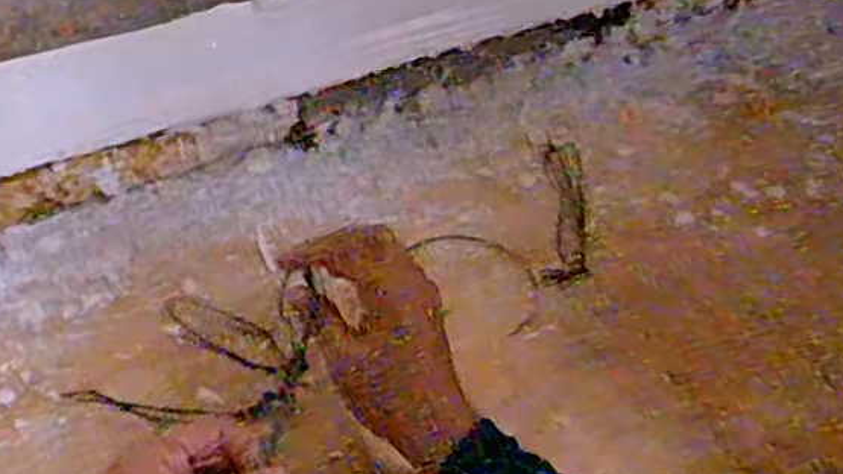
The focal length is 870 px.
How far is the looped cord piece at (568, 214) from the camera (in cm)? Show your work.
Edge pixels: (563, 142), (564, 283)
Real size ≈ 10.8 cm
Size in the image = sqrt((564 - 563)^2 + (283 - 142)^2) = 141 px
Depth = focal length * real size / size in the image = 870 * 10.8 / 141 = 66.6 cm
